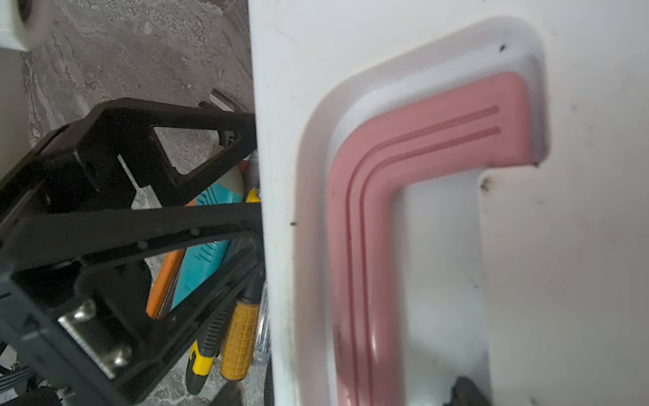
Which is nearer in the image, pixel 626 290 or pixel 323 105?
pixel 626 290

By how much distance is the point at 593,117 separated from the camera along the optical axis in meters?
0.071

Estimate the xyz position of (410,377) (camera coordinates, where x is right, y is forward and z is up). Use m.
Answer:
(0.023, 0.100, -0.043)

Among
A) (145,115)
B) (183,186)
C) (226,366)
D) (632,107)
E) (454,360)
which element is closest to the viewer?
(632,107)

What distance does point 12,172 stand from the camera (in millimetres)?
152

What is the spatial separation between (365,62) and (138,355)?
115 mm

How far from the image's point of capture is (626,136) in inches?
2.69

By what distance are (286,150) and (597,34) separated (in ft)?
0.249

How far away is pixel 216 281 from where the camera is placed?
0.138m

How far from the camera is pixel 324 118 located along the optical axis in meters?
0.102

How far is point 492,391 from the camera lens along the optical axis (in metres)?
0.082

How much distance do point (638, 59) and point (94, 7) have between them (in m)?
0.434

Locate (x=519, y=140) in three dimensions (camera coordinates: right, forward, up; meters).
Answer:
(0.042, 0.079, 0.013)

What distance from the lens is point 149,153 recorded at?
21.5 centimetres

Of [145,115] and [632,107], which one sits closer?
[632,107]

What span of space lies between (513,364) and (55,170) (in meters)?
0.177

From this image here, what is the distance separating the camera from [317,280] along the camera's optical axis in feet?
0.359

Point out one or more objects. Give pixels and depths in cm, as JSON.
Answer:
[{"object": "pink handle", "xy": [358, 265], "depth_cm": 10.0}]
